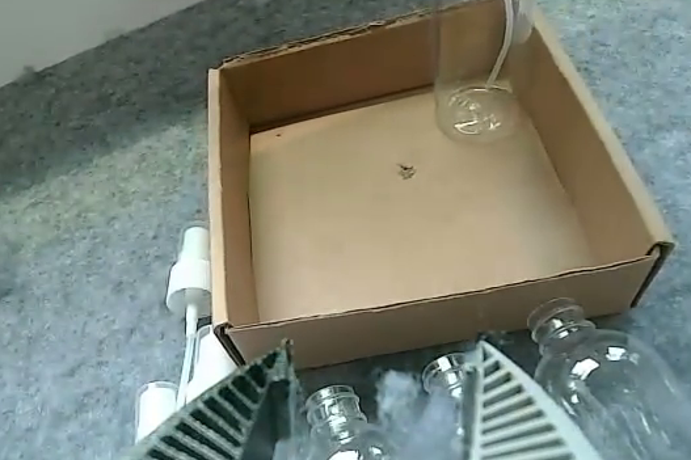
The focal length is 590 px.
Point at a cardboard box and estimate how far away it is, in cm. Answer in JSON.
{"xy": [373, 233], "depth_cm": 26.3}
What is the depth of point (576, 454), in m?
0.092
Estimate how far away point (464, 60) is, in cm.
25.6
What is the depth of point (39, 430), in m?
0.246
